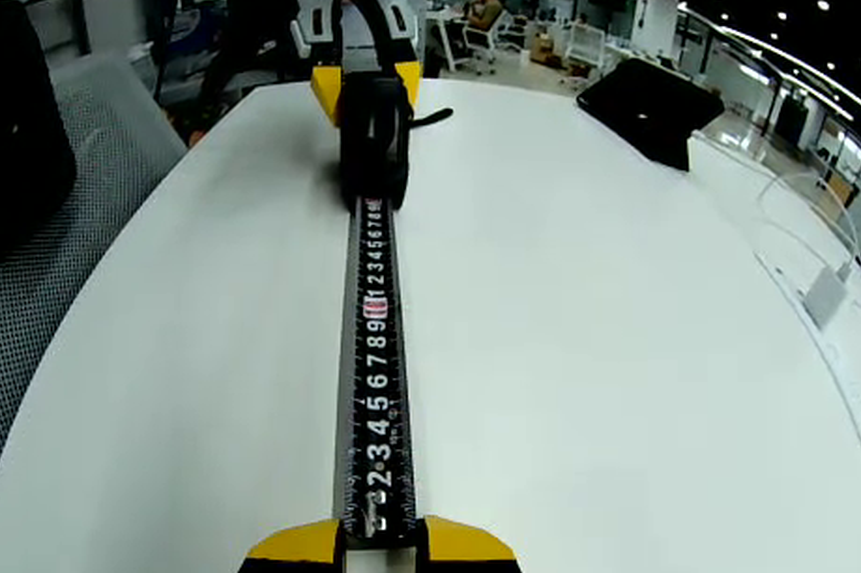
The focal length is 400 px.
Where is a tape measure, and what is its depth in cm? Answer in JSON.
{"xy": [375, 465], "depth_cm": 13.0}
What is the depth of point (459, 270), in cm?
22.0
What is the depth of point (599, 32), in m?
3.058
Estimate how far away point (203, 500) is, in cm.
13.1
